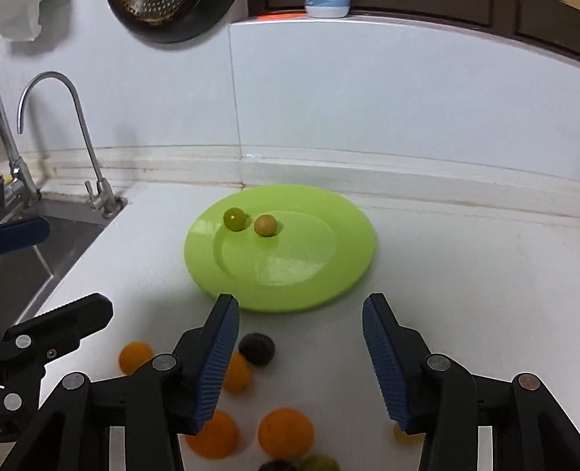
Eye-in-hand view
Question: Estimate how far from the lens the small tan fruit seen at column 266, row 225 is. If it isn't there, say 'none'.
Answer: 0.386 meters

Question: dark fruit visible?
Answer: yep

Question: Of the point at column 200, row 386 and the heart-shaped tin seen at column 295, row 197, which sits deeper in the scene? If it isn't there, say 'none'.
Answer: none

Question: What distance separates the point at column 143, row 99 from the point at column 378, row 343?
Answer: 0.508 meters

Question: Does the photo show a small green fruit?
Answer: yep

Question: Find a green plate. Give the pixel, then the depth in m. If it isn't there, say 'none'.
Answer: column 338, row 274, 0.328 meters

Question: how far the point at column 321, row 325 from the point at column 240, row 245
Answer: 0.143 meters

